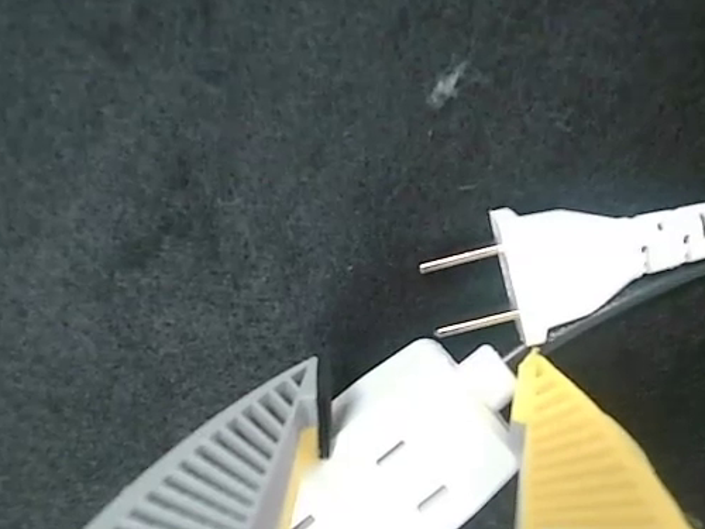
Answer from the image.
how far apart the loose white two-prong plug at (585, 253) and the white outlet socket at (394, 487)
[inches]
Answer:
2.1 inches
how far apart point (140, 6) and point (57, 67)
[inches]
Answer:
0.8 inches
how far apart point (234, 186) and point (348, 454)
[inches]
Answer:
2.2 inches
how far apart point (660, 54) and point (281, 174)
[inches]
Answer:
2.8 inches
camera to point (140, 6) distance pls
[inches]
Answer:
4.6 inches
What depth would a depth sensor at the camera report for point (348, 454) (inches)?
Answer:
4.6 inches
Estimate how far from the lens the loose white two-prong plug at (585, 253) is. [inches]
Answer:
4.4 inches
